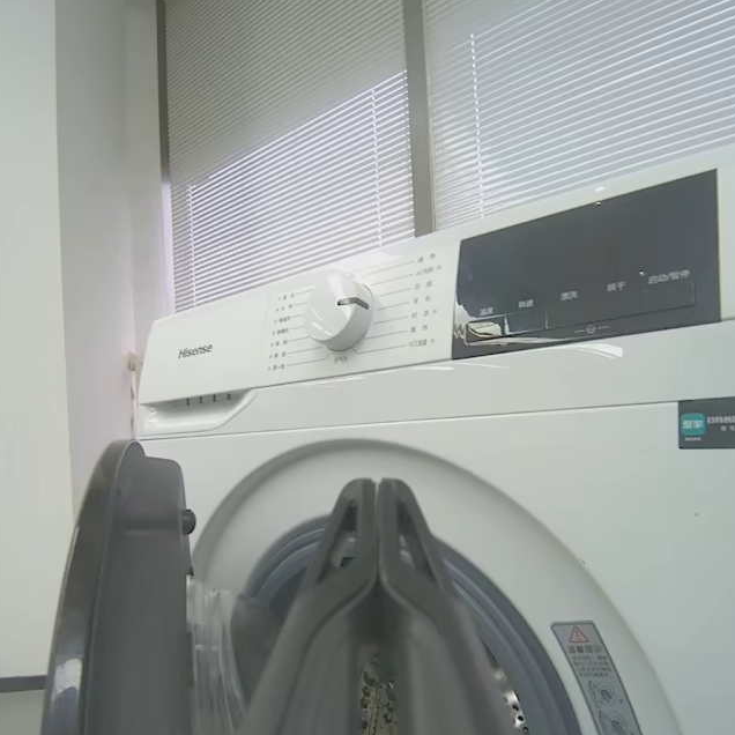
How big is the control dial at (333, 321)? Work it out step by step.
True size ≈ 5.5 cm
Endpoints: (320, 343), (357, 282)
Size in pixels = √((357 − 320)² + (343 − 282)²) = 71 px
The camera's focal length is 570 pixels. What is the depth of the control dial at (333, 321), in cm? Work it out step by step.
Depth = focal length × true size ÷ size in pixels = 570 × 5.5 ÷ 71 = 44.2 cm
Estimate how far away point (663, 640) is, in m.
0.29
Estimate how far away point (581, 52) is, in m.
1.28
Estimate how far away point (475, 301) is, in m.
0.38
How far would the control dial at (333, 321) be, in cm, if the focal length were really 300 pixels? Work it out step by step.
Depth = focal length × true size ÷ size in pixels = 300 × 5.5 ÷ 71 = 23.2 cm
